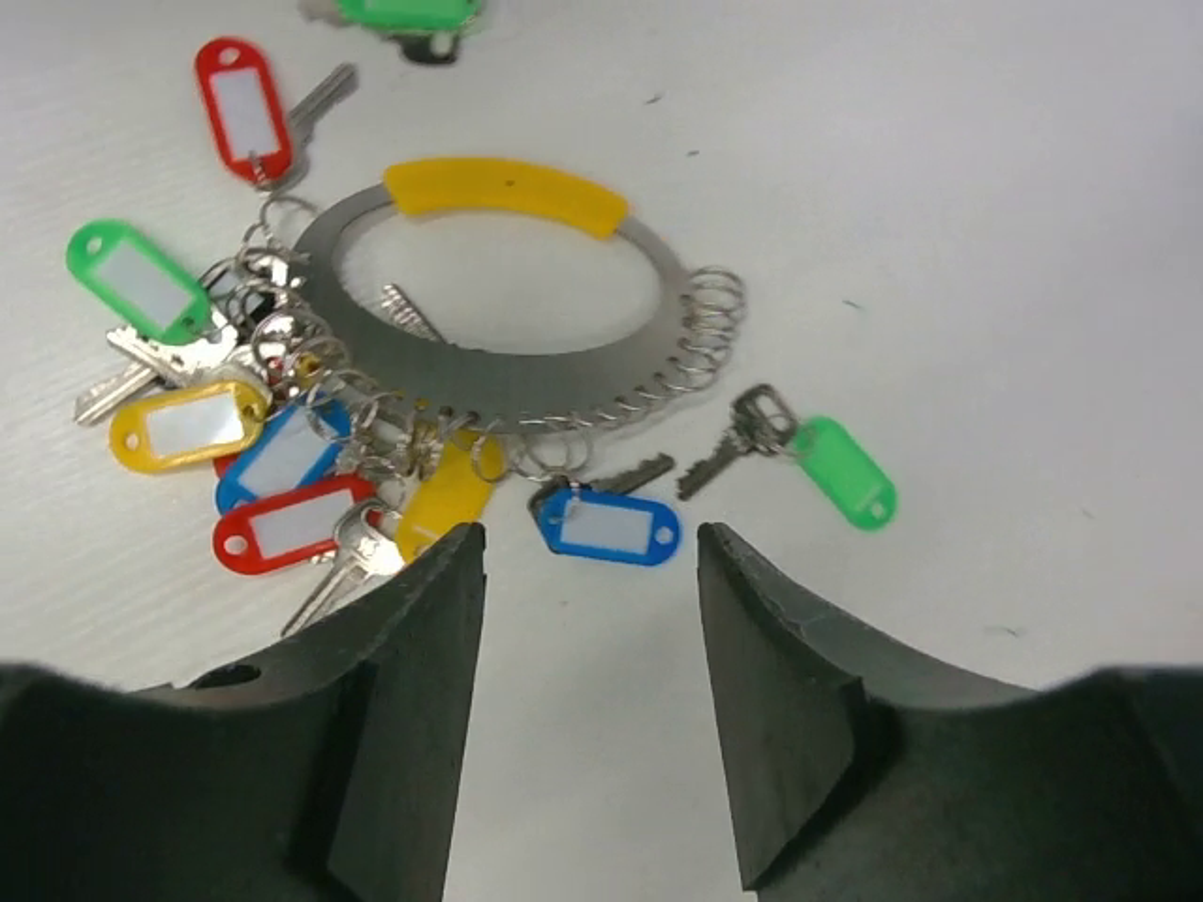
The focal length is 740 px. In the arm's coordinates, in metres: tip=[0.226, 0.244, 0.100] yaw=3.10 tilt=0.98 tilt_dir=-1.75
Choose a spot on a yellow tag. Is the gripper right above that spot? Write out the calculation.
Yellow tag: at (170, 431)
Where the gripper would land: (536, 527)
Offset right in the image ≈ -0.111 m
Offset up in the image ≈ 0.029 m
Image right, in the arm's axes = (cos(yaw), sin(yaw)) = (cos(3.10), sin(3.10)) = (-0.999, 0.042)
Image up, in the arm's axes = (-sin(yaw), cos(yaw)) = (-0.042, -0.999)
Move = offset right * image right + offset up * image up = -0.111 * (-0.999, 0.042) + 0.029 * (-0.042, -0.999) = (0.110, -0.034) m
New position = tip + move = (0.226, 0.244) + (0.110, -0.034) = (0.336, 0.210) m
Length of the move = sqrt(0.110^2 + (-0.034)^2) = 0.115 m
Lined up (within 0.02 m)? 0.115 >= 0.02, so no
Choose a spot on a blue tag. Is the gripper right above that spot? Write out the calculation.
Blue tag: at (587, 525)
Where the gripper would land: (536, 527)
Offset right in the image ≈ 0.017 m
Offset up in the image ≈ 0.001 m
Image right, in the arm's axes = (cos(yaw), sin(yaw)) = (cos(3.10), sin(3.10)) = (-0.999, 0.042)
Image up, in the arm's axes = (-sin(yaw), cos(yaw)) = (-0.042, -0.999)
Move = offset right * image right + offset up * image up = 0.017 * (-0.999, 0.042) + 0.001 * (-0.042, -0.999) = (-0.017, 0.000) m
New position = tip + move = (0.226, 0.244) + (-0.017, 0.000) = (0.209, 0.244) m
Length of the move = sqrt((-0.017)^2 + 0.000^2) = 0.017 m
Lined up (within 0.02 m)? 0.017 < 0.02, so yes
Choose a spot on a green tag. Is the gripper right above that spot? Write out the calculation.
Green tag: at (850, 478)
Where the gripper would land: (536, 527)
Offset right in the image ≈ 0.112 m
Offset up in the image ≈ 0.018 m
Image right, in the arm's axes = (cos(yaw), sin(yaw)) = (cos(3.10), sin(3.10)) = (-0.999, 0.042)
Image up, in the arm's axes = (-sin(yaw), cos(yaw)) = (-0.042, -0.999)
Move = offset right * image right + offset up * image up = 0.112 * (-0.999, 0.042) + 0.018 * (-0.042, -0.999) = (-0.113, -0.013) m
New position = tip + move = (0.226, 0.244) + (-0.113, -0.013) = (0.113, 0.231) m
Length of the move = sqrt((-0.113)^2 + (-0.013)^2) = 0.114 m
Lined up (within 0.02 m)? 0.114 >= 0.02, so no
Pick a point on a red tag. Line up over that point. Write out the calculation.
Red tag: at (249, 121)
Where the gripper would land: (536, 527)
Offset right in the image ≈ -0.093 m
Offset up in the image ≈ 0.129 m
Image right, in the arm's axes = (cos(yaw), sin(yaw)) = (cos(3.10), sin(3.10)) = (-0.999, 0.042)
Image up, in the arm's axes = (-sin(yaw), cos(yaw)) = (-0.042, -0.999)
Move = offset right * image right + offset up * image up = -0.093 * (-0.999, 0.042) + 0.129 * (-0.042, -0.999) = (0.087, -0.133) m
New position = tip + move = (0.226, 0.244) + (0.087, -0.133) = (0.313, 0.111) m
Length of the move = sqrt(0.087^2 + (-0.133)^2) = 0.159 m
Lined up before moving (within 0.02 m)? 0.159 >= 0.02, so no
